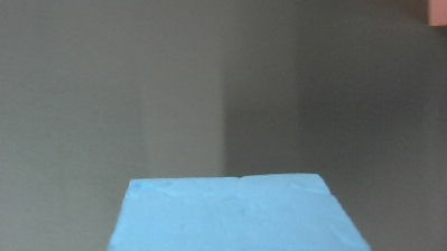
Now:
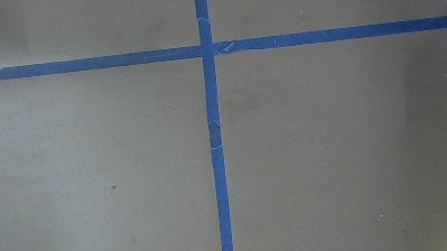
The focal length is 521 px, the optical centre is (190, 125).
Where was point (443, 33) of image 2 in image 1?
out of view
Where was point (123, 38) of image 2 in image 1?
out of view
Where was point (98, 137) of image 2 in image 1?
out of view
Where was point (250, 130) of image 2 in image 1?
out of view
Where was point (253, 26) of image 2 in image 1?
out of view
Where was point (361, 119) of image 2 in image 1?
out of view
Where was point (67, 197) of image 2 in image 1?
out of view
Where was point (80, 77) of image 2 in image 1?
out of view
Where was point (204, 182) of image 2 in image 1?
out of view
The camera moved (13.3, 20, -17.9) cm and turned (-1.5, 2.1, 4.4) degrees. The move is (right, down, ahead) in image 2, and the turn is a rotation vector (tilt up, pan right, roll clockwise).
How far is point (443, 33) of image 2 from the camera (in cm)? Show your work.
In image 1: out of view, so can't triangulate
Depth ≈ 43.0 cm
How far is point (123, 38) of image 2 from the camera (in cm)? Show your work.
In image 1: out of view, so can't triangulate
Depth ≈ 43.3 cm
